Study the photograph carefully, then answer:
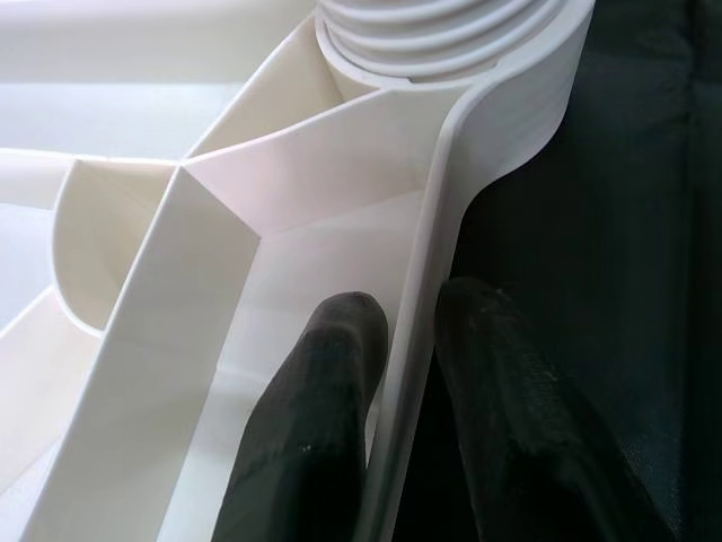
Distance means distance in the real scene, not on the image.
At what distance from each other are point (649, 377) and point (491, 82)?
8.4 centimetres

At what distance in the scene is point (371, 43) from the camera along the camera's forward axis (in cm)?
10.7

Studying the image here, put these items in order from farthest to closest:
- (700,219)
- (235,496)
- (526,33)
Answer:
1. (700,219)
2. (526,33)
3. (235,496)

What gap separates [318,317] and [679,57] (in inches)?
5.64

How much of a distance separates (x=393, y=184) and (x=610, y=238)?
0.213 ft

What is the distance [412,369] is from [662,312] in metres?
0.080

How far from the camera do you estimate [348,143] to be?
0.402ft

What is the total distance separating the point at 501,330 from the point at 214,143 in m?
0.107

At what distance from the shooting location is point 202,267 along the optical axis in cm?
13.9

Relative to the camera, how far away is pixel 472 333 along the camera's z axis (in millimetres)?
73

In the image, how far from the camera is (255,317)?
144 millimetres

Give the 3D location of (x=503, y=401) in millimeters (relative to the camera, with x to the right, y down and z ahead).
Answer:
(18, 17, 61)

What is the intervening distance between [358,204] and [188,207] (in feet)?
0.166

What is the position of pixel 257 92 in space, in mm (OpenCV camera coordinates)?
(-34, -56, 144)

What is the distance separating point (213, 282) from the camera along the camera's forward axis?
0.142 meters

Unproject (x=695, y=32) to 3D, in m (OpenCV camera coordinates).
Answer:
(0.103, -0.074, 0.144)

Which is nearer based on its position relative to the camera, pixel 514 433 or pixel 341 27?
pixel 514 433

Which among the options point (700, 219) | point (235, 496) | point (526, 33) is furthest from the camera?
point (700, 219)

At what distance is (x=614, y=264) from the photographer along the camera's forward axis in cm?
13.0

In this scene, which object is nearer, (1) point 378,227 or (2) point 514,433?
(2) point 514,433

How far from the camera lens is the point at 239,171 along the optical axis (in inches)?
5.24

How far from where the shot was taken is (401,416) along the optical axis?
82 mm
